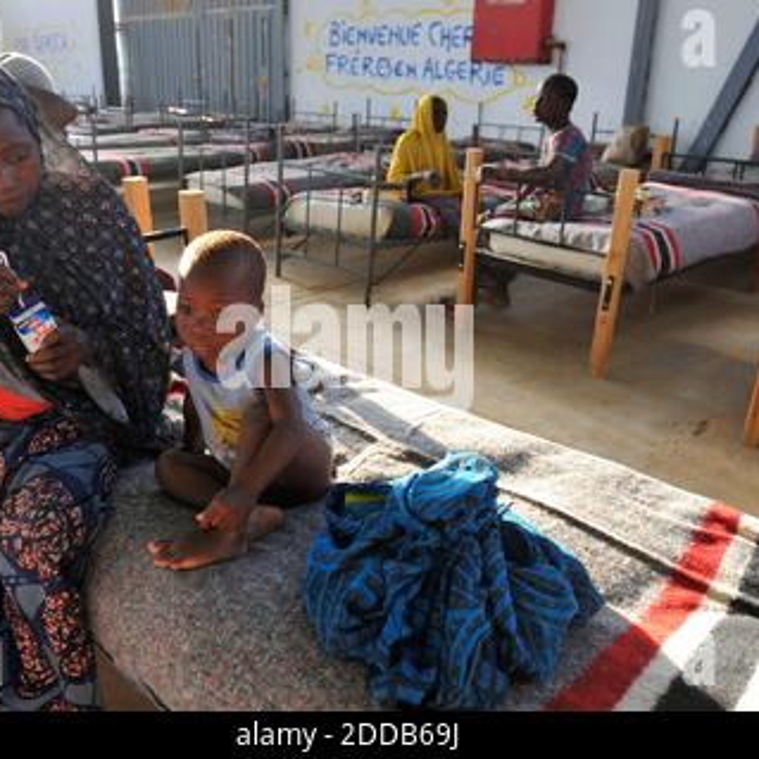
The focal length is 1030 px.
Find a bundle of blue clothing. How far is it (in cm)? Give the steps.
Pixel: (441, 588)
Endpoints: (312, 548), (581, 622)
Apparent span = √((581 - 312)² + (622 - 548)²) = 279 px
Actual span ≈ 38.9 cm
Depth = focal length × actual span / apparent span = 1030 × 38.9 / 279 = 143.6 cm
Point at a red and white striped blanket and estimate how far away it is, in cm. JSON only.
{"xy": [657, 231], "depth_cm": 362.5}
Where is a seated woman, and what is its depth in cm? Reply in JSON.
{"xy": [8, 410], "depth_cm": 175.0}
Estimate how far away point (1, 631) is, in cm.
168.2
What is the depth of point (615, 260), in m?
3.363
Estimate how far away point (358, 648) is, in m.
1.410
